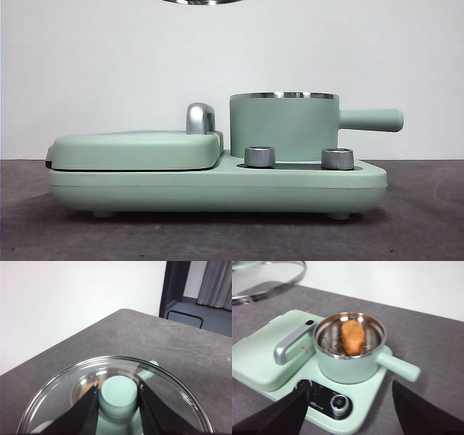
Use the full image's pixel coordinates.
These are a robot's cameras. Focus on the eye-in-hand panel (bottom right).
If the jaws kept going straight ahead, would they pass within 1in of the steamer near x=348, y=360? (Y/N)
N

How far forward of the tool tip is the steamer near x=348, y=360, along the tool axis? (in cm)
16.8cm

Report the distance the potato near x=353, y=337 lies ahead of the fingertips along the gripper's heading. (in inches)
8.9in

